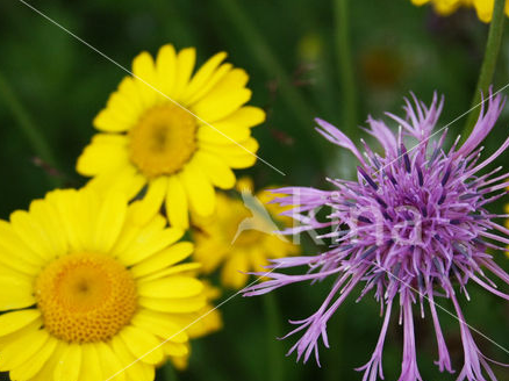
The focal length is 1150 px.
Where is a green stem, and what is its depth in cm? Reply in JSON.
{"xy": [488, 55], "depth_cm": 17.3}
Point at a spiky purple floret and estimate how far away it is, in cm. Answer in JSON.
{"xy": [421, 234], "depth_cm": 16.9}
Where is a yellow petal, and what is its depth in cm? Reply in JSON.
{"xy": [172, 303], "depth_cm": 18.0}
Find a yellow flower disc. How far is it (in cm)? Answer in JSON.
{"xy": [85, 296], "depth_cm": 18.0}
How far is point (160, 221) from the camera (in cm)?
18.3
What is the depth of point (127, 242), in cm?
18.5
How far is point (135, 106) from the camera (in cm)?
19.8
